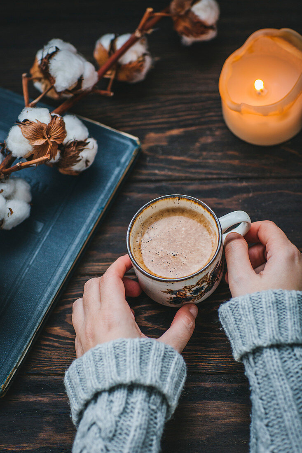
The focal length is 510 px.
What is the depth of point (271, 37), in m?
0.51
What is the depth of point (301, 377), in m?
0.40
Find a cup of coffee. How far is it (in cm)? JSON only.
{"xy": [180, 248], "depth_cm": 44.7}
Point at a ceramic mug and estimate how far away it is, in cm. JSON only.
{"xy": [200, 277], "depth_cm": 41.5}
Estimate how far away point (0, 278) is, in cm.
50.0
